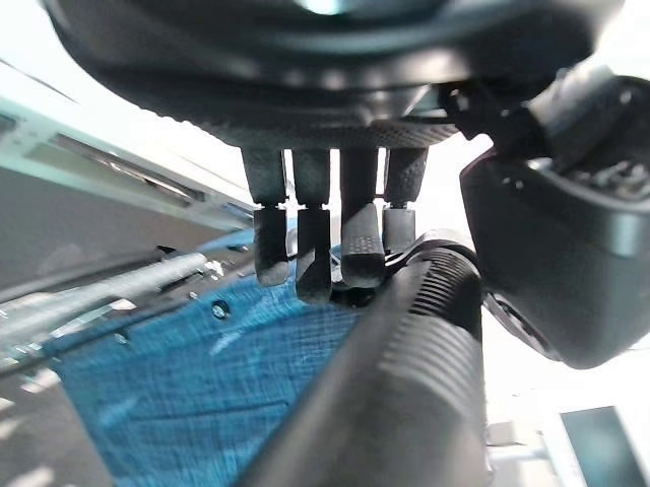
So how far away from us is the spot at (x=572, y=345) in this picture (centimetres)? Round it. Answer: Roughly 7 cm
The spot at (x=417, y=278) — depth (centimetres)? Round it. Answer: Roughly 10 cm
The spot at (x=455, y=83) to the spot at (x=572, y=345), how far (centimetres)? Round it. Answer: Roughly 6 cm
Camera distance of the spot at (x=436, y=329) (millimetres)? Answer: Roughly 84 mm
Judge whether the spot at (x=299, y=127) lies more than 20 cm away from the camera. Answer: No
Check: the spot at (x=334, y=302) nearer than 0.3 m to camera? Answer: Yes
